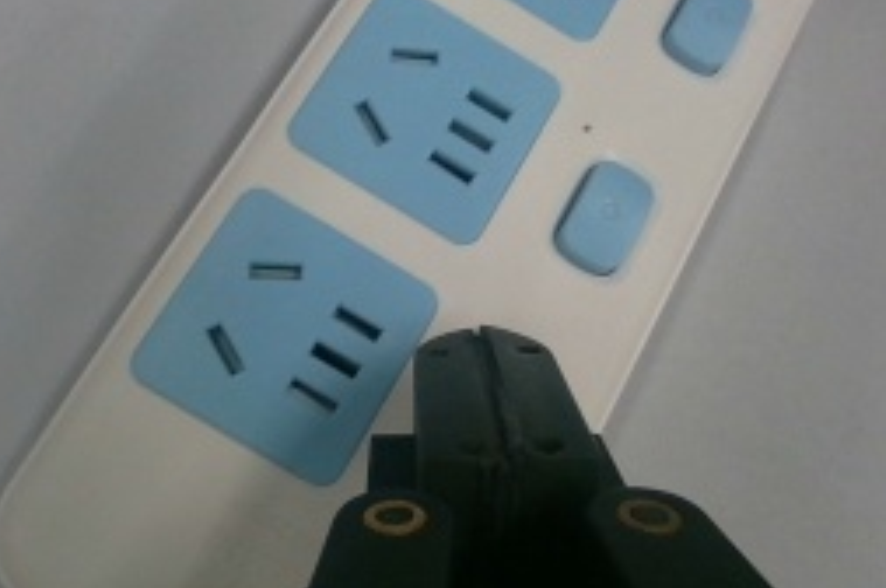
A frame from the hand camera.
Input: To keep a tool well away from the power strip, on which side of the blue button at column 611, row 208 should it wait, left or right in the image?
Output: Right.
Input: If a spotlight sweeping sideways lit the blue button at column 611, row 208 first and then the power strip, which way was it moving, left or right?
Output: Left.
